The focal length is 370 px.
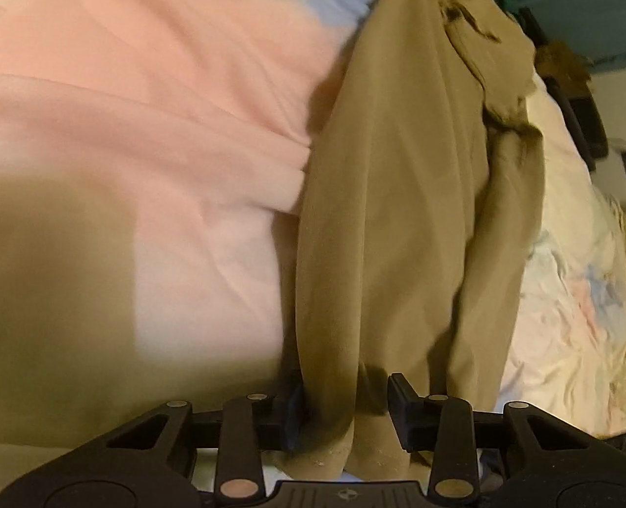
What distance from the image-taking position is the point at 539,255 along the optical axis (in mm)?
403

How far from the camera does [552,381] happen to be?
0.370 meters

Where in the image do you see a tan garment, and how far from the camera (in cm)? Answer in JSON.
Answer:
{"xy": [394, 208], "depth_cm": 18.9}

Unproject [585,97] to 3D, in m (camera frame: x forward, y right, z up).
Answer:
(1.442, 1.421, 0.908)

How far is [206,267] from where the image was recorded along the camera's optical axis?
0.406ft

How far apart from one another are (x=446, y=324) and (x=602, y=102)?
7.871 feet

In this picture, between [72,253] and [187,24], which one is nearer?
[72,253]

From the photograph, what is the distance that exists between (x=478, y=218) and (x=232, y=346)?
8.34 inches

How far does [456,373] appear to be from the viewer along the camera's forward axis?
0.622 ft

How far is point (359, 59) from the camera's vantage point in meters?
0.183

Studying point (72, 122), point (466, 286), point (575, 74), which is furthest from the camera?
point (575, 74)

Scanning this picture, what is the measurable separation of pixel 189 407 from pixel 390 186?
14.8 centimetres

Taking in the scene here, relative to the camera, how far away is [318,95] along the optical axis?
172 millimetres

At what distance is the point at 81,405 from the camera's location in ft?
0.301

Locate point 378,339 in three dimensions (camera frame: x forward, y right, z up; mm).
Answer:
(161, 29, -39)

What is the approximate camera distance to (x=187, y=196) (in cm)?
11.9

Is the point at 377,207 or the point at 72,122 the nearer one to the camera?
the point at 72,122

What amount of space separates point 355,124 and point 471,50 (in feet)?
0.824
